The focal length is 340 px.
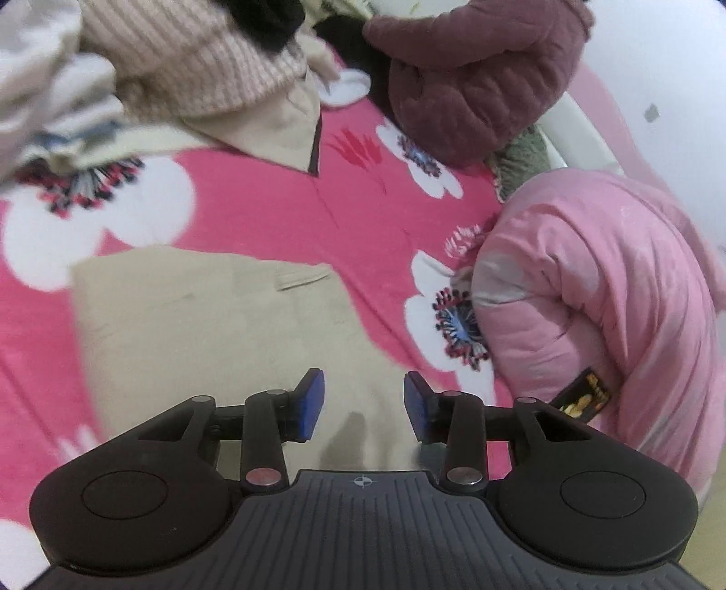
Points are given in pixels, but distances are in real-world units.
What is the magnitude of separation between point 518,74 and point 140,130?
0.673 m

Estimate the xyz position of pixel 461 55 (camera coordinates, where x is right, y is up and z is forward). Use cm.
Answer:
(18.9, 47.7, 52.0)

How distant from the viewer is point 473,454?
0.224 feet

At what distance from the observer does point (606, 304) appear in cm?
34.8

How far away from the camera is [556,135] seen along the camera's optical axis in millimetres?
1020

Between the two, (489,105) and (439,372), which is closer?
(439,372)

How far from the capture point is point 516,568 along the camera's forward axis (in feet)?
0.117

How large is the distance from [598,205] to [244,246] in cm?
42.2

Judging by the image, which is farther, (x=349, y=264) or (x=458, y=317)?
(x=458, y=317)

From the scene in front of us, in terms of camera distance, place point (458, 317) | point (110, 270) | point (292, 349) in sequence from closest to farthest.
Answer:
point (110, 270), point (292, 349), point (458, 317)

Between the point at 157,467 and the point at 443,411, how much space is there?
82mm

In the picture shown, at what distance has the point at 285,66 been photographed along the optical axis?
0.285 m

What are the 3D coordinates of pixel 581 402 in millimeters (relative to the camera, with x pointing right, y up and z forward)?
(313, -152, 401)

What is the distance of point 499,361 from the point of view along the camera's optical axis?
1.439ft

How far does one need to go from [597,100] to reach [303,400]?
144.1 centimetres

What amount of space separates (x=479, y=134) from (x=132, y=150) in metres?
0.671

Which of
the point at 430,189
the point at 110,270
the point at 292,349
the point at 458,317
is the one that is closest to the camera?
the point at 110,270

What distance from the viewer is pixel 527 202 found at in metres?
0.421

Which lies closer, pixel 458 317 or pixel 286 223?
pixel 286 223

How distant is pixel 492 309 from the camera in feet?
1.381

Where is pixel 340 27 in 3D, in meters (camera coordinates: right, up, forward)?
(-0.064, 0.682, 0.649)

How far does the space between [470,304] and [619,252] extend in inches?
9.24

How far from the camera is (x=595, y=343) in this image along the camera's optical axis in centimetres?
39.1
